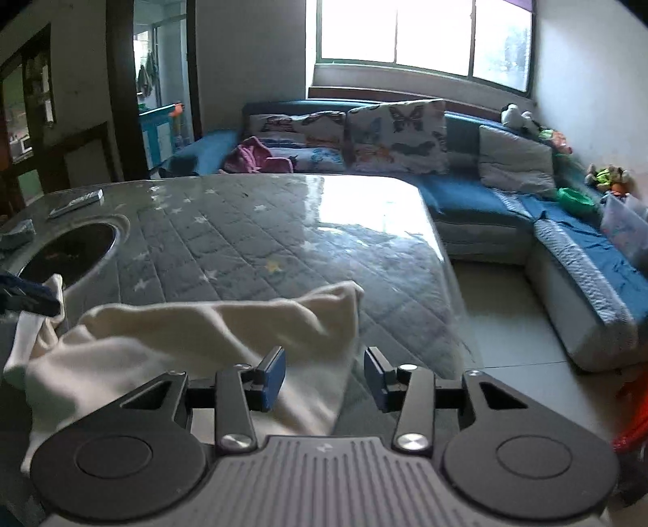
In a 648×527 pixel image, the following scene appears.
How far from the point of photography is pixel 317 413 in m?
0.191

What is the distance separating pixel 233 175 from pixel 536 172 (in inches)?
74.01

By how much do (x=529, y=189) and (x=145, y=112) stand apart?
3344 millimetres

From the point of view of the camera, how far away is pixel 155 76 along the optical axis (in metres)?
2.582

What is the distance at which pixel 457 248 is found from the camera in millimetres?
1381

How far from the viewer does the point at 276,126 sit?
161.0 centimetres

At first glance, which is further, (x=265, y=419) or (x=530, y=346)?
(x=530, y=346)

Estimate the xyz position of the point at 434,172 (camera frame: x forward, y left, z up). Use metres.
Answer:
(1.643, -0.652, 0.656)

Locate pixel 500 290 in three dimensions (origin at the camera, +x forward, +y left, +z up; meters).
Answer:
(1.340, -0.882, -0.043)

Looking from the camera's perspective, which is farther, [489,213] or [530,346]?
[489,213]

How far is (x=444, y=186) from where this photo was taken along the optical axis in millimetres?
1473

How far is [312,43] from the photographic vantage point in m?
1.671

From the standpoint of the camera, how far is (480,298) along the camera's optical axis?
1292mm

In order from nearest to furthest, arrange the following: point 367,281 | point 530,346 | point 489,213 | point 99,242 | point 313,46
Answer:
1. point 367,281
2. point 99,242
3. point 530,346
4. point 489,213
5. point 313,46

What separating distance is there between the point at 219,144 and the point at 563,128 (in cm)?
249.9

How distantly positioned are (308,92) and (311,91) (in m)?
0.049

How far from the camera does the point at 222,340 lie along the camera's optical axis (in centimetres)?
22.2

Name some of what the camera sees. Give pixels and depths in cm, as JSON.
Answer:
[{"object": "blue sofa", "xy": [485, 202], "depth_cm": 133.6}, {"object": "remote", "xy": [77, 202], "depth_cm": 52.3}, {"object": "pink cloth", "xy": [250, 157], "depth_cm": 142.1}]
